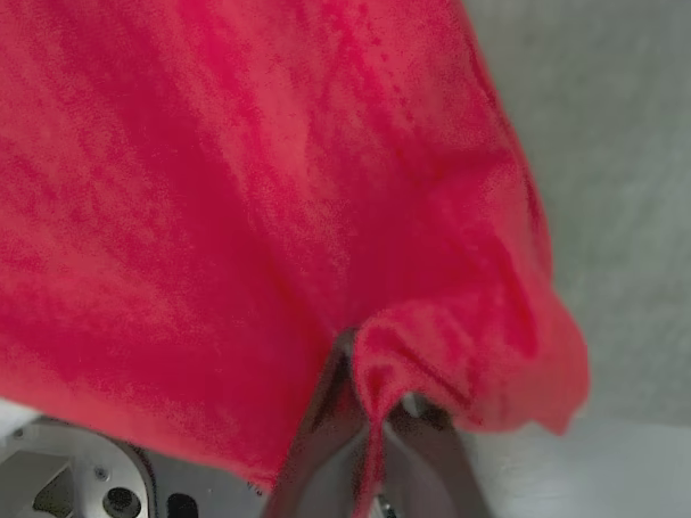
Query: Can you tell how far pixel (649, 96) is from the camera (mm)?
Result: 85
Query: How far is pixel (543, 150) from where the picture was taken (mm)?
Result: 91
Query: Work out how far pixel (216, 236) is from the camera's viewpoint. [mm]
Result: 115
